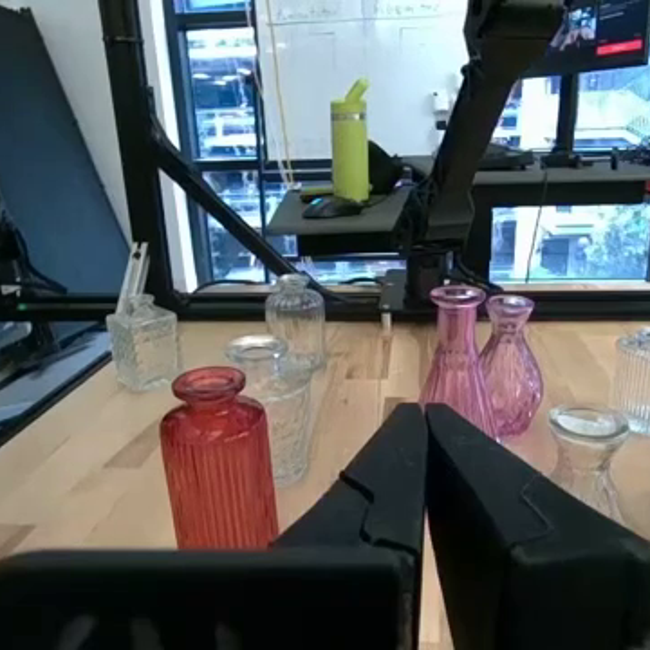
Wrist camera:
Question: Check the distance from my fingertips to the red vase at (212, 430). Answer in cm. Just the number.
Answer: 18.8

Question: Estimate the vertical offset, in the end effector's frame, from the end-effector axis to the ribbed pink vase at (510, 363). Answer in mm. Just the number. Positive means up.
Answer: -136

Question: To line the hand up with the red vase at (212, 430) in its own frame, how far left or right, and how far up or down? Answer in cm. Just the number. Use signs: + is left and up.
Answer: 8.6, -8.6

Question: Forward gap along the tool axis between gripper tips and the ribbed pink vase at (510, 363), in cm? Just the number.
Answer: 33.2

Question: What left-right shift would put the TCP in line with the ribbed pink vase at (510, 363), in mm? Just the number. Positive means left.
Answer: -98

